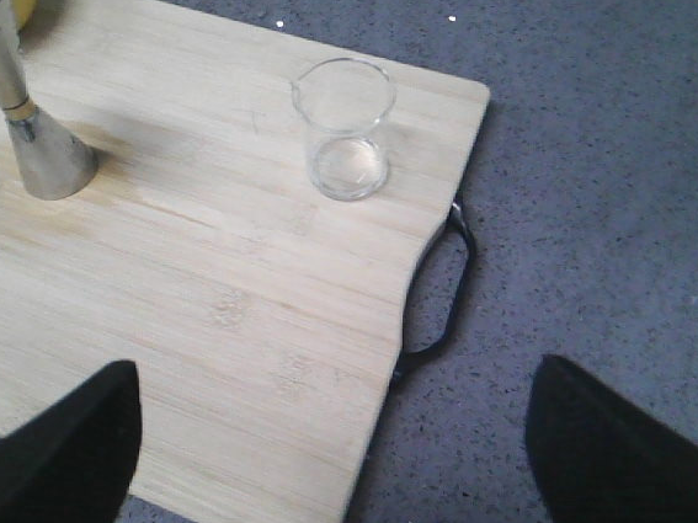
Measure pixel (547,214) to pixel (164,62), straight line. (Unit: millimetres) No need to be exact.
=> approx. 247 millimetres
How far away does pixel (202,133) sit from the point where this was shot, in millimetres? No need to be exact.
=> approx. 344 millimetres
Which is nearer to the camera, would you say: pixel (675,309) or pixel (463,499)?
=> pixel (463,499)
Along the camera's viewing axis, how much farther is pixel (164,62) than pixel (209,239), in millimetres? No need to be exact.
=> approx. 62 millimetres
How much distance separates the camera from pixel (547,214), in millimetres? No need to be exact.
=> approx. 333 millimetres
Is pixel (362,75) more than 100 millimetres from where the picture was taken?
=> yes
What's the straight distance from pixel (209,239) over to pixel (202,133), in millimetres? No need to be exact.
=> approx. 72 millimetres
